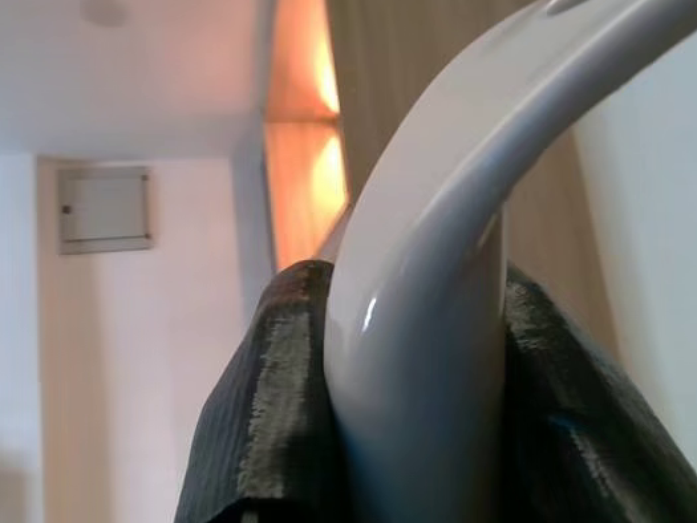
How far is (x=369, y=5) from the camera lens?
3.021ft

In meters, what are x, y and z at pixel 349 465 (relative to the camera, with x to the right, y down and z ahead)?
(0.000, 0.024, 0.062)

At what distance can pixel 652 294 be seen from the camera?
0.82 metres

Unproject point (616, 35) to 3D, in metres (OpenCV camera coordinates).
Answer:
(0.040, -0.034, 0.081)

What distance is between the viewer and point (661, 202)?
31.41 inches

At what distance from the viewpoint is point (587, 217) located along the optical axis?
92.3 cm

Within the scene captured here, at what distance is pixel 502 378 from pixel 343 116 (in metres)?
0.85

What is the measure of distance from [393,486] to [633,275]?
903mm

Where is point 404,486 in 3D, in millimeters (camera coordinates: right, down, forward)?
(6, 26, 61)

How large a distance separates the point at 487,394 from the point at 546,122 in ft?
0.16

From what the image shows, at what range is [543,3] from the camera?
9.7cm

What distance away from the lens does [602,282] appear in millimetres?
906

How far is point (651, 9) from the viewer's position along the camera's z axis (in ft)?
0.26

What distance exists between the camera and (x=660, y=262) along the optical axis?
80.4 cm

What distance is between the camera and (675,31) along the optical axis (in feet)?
0.27
